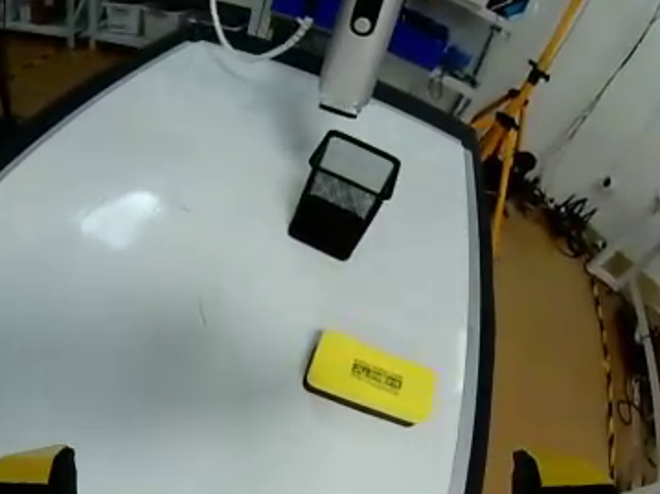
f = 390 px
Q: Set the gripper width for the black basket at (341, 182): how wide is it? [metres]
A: Somewhere near 0.069 metres.
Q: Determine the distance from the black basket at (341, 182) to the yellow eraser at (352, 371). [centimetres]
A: approx 16.1 centimetres
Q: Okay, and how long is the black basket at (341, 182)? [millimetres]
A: 118 millimetres or so.
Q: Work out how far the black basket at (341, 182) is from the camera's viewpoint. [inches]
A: Depth: 12.9 inches.
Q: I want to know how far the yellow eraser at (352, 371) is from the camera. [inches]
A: Roughly 12.0 inches from the viewpoint.
